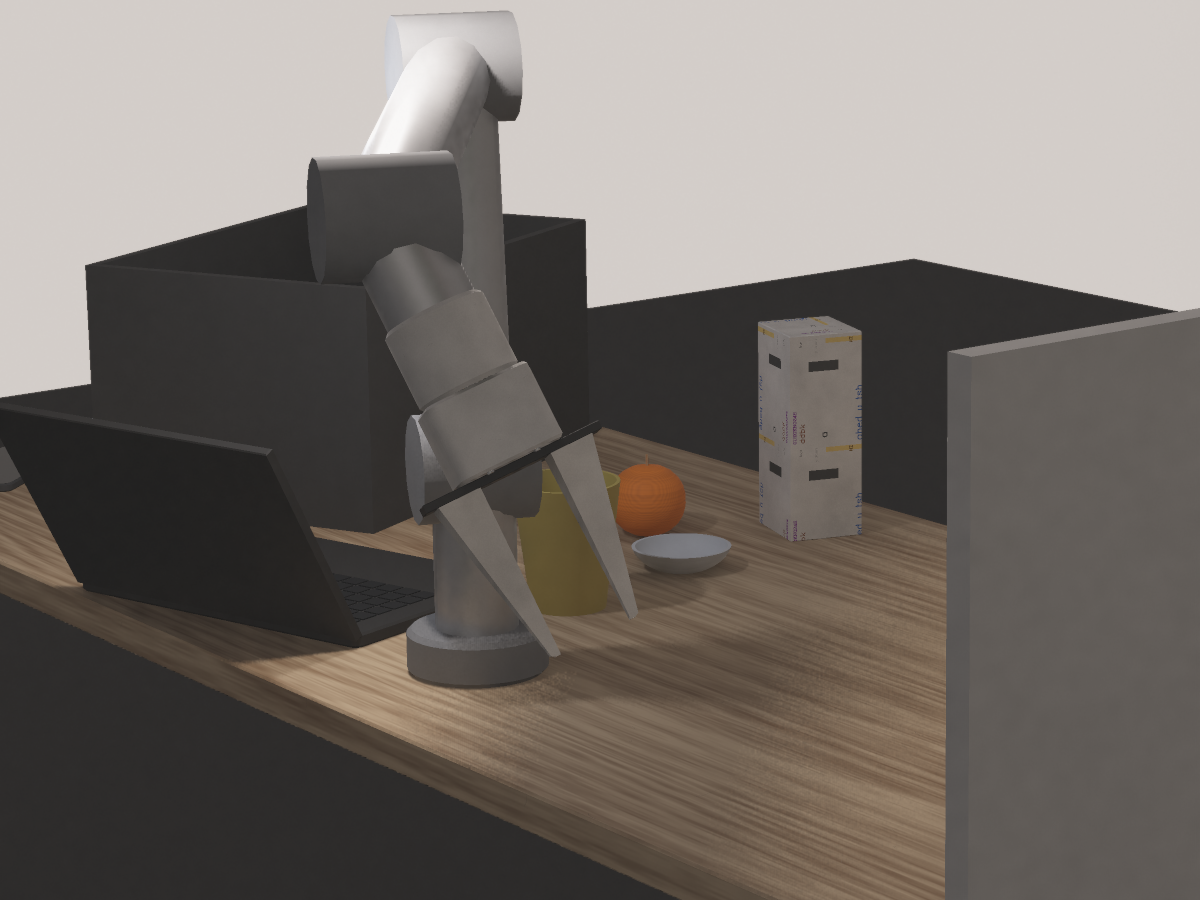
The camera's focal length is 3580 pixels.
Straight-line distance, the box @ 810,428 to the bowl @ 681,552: 0.5 ft.
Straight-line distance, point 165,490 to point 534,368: 2.1 ft.
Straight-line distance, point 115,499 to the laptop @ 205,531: 0.3 ft.
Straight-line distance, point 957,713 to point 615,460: 4.6 ft.
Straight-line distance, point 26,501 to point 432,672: 2.4 ft.
